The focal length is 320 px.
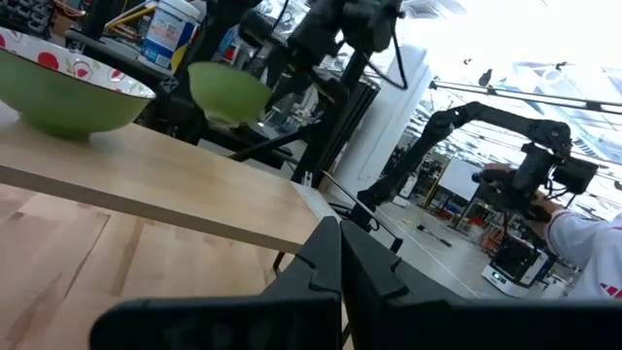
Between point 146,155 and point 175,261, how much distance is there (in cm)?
17.5

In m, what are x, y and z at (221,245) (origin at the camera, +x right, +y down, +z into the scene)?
(-0.149, 0.108, 0.504)

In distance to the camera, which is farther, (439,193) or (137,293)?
(439,193)

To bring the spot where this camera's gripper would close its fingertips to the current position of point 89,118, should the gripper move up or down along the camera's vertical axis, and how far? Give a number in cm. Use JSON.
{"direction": "up", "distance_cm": 7.0}

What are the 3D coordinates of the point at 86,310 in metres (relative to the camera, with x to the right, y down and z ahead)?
(-0.206, 0.120, 0.283)

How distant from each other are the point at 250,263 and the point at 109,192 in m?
0.29

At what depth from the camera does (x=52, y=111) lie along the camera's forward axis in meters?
0.25

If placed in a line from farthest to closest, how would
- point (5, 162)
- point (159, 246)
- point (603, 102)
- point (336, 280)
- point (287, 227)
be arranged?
point (603, 102)
point (159, 246)
point (287, 227)
point (5, 162)
point (336, 280)

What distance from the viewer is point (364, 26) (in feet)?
1.37

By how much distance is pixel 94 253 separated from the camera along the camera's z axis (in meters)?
0.36

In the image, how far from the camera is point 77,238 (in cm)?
36.8

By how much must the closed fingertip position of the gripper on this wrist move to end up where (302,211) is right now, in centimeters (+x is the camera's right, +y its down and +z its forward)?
(-2.3, 2.0, 26.4)

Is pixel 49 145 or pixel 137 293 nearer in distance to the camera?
pixel 49 145

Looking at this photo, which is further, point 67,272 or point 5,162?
point 67,272

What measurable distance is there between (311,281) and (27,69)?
0.953 feet

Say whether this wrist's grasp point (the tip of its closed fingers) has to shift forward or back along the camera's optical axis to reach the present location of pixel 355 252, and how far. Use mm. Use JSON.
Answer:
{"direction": "back", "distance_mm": 31}

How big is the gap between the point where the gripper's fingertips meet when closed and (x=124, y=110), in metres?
0.27

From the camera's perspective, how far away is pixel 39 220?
0.37m

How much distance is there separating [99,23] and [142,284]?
0.94 m

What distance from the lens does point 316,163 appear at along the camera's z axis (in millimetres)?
844

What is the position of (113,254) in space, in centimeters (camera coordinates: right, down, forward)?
(-24.1, 9.2, 37.5)

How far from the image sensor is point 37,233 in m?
0.34

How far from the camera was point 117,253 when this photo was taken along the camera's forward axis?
37.9 cm

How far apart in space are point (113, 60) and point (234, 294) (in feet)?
2.84

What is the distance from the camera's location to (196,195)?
280 millimetres

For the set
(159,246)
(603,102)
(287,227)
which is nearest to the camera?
(287,227)

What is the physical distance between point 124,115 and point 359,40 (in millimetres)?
310
